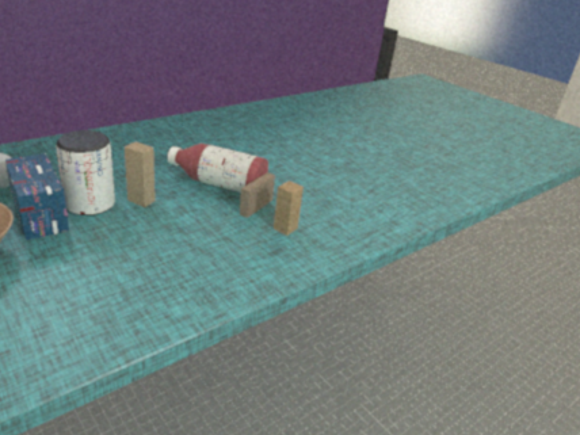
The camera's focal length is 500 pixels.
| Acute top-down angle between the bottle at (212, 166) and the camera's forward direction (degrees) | 75 |
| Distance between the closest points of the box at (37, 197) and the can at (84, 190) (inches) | 0.3 |
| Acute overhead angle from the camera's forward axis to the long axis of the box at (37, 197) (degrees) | 38 |
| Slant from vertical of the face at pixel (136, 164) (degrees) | 0 |
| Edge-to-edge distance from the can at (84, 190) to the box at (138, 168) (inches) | 0.8 |
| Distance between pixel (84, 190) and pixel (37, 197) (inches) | 2.9 |
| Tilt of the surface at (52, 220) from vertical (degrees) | 0 |
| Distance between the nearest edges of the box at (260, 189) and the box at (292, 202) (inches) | 1.9 |
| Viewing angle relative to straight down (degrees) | 58 |
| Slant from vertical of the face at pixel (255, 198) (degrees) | 0 |
